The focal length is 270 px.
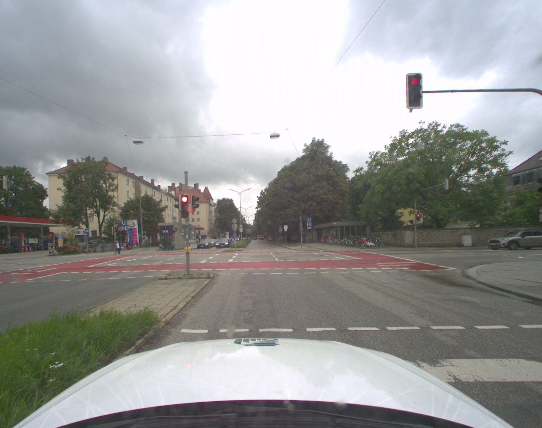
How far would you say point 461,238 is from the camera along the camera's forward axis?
93.1ft

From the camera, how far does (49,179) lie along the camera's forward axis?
185ft

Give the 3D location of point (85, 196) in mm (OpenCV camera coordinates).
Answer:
(-26020, -2436, 36347)

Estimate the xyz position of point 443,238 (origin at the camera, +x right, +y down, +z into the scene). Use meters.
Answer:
(17.22, 2.58, 28.33)

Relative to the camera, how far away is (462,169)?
28.9m

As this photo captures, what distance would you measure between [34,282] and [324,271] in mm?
11983

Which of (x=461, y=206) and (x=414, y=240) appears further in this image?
(x=461, y=206)

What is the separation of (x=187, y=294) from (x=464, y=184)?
33665mm

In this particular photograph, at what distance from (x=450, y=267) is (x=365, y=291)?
7.09m

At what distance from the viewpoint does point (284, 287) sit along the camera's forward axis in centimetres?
796

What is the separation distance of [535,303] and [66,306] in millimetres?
10552

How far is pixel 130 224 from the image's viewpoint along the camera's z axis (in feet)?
132

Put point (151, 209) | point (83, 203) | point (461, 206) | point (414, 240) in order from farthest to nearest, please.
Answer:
point (151, 209) > point (83, 203) > point (461, 206) > point (414, 240)

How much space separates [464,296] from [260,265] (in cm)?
898

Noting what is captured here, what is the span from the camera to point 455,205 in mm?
27545

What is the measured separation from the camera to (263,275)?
10431 millimetres

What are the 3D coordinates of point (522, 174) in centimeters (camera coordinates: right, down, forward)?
(3711, -554, 4333)

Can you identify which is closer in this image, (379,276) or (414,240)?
(379,276)

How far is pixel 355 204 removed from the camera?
135 ft

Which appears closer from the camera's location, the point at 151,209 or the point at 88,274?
the point at 88,274

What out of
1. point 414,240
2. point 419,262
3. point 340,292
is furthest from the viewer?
point 414,240

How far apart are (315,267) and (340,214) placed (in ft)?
127

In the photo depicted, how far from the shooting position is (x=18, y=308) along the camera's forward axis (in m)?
5.94
